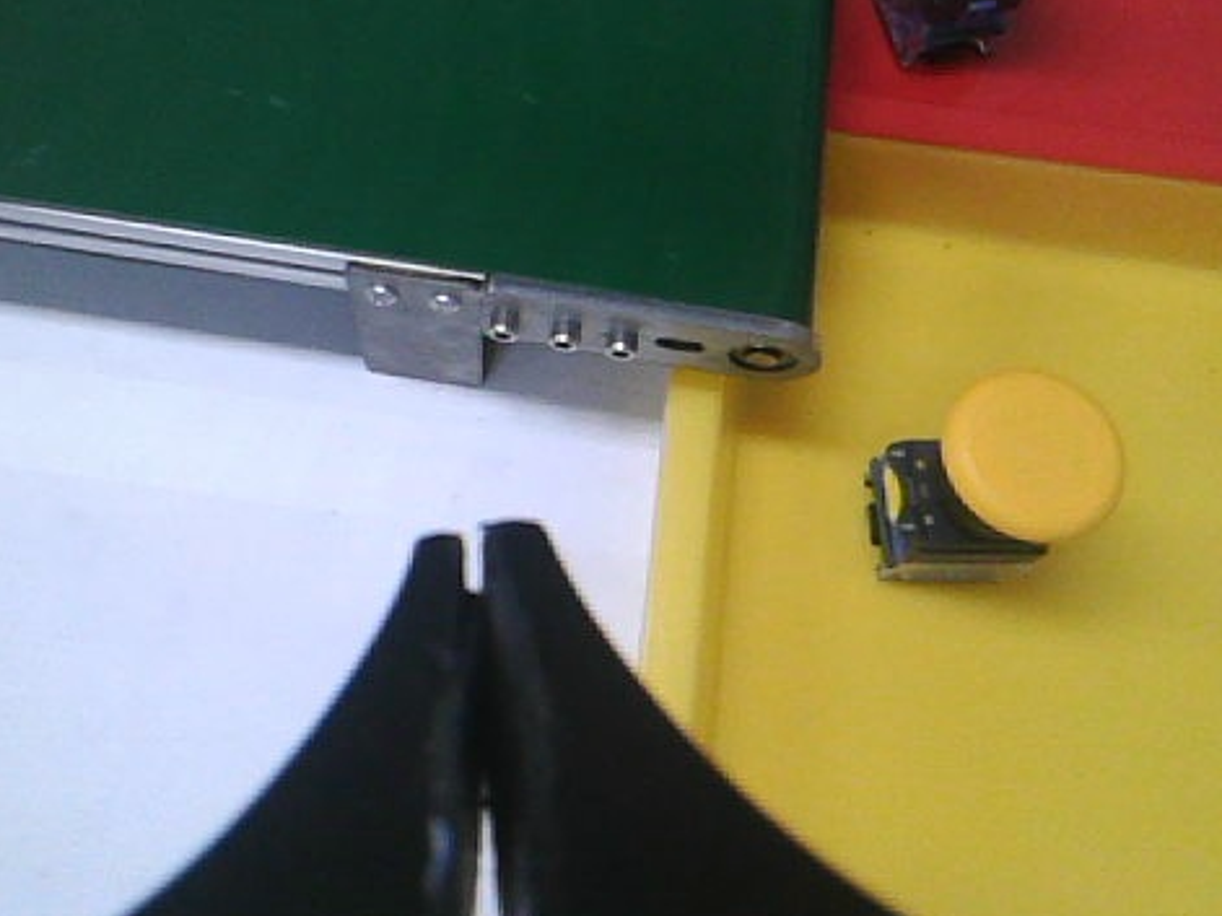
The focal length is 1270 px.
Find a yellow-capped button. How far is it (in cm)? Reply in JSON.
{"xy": [1033, 455], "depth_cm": 27.5}
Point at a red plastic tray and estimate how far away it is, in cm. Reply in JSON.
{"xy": [1155, 53], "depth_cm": 40.8}
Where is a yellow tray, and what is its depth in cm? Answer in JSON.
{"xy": [1067, 746], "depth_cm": 32.4}
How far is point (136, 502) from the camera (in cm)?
35.0
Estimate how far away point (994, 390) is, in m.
0.28
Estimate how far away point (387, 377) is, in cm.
36.6
